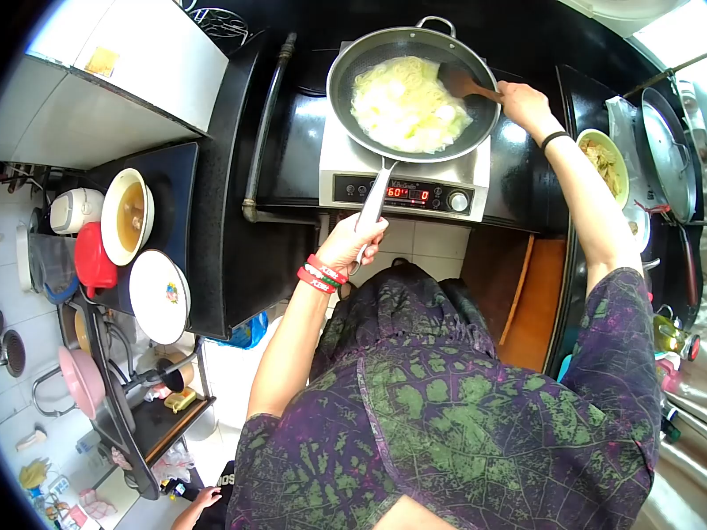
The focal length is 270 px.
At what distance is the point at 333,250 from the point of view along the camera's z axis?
372 millimetres

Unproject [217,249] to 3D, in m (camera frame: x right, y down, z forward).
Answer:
(-0.294, -0.036, 0.533)

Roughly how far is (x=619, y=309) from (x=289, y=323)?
398 mm

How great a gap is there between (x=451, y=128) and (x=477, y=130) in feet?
0.176

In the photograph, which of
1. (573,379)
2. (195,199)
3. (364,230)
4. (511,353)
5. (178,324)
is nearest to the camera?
(573,379)

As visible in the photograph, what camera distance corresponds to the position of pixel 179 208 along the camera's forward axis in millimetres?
500

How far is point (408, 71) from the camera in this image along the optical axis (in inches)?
18.84

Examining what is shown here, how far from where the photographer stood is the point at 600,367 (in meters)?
0.149

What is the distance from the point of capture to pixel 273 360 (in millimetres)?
351

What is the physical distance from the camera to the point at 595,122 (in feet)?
1.437

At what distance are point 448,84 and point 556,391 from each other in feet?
1.905

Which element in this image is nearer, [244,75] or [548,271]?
[244,75]

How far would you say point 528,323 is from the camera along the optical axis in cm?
62.4

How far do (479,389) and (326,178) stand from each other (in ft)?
1.551

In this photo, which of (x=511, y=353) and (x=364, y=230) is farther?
(x=511, y=353)

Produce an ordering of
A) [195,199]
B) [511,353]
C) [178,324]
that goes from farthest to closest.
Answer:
[511,353] > [195,199] > [178,324]

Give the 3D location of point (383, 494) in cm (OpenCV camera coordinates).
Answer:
(1.6, 16.1, 14.0)

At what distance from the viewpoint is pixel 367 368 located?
24.9 cm

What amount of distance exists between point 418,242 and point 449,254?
0.171m

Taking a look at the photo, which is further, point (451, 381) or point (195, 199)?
point (195, 199)

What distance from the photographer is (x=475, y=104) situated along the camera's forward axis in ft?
1.479

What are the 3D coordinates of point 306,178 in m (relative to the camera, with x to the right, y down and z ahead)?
(-0.123, -0.221, 0.670)

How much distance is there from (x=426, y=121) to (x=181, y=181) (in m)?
0.538
